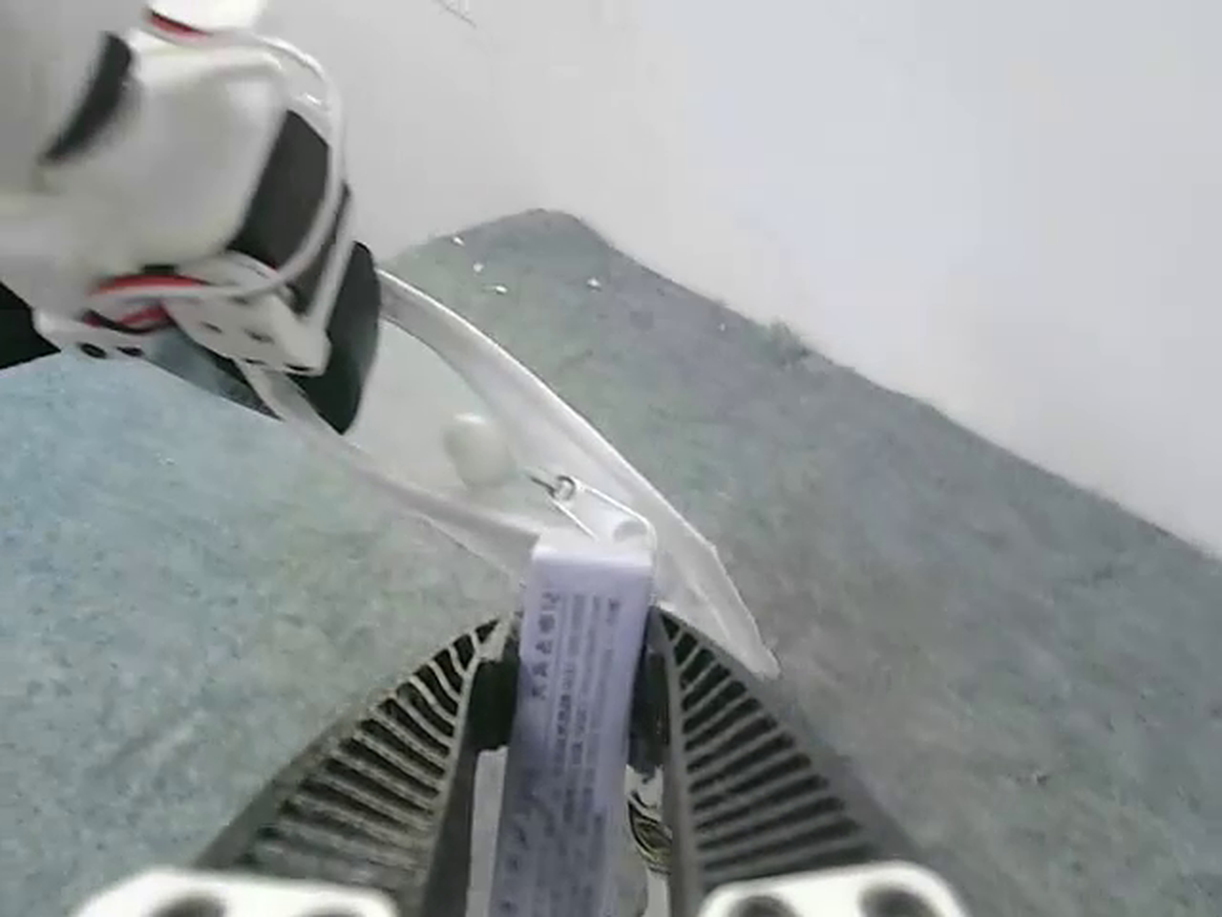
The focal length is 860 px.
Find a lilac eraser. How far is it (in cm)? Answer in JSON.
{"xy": [571, 738], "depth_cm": 11.8}
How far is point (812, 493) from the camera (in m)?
0.433
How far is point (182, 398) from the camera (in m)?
0.485
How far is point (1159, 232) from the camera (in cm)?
38.1
